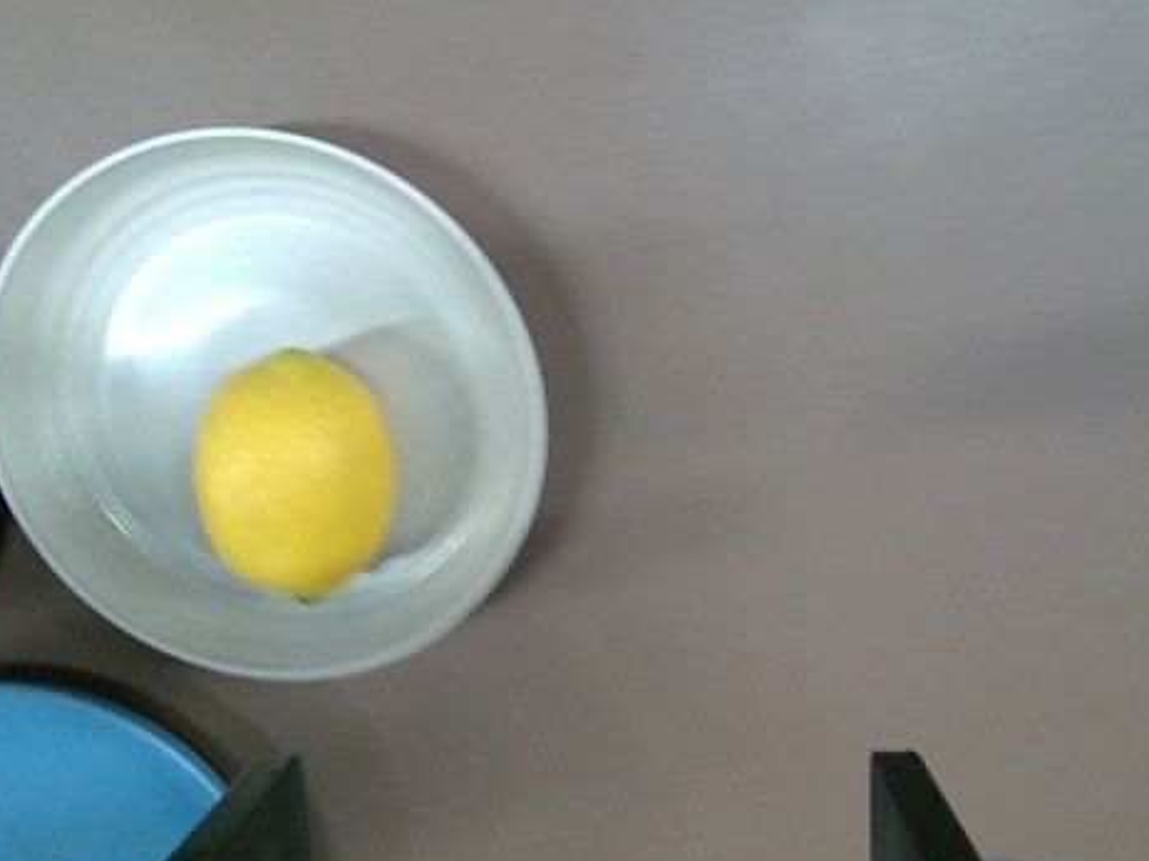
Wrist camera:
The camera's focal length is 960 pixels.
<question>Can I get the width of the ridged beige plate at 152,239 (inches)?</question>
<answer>7.6in</answer>
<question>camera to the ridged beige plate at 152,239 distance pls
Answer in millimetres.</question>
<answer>324mm</answer>
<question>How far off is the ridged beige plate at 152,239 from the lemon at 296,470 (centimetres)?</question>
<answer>10.4cm</answer>
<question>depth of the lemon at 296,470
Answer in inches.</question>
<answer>11.4in</answer>
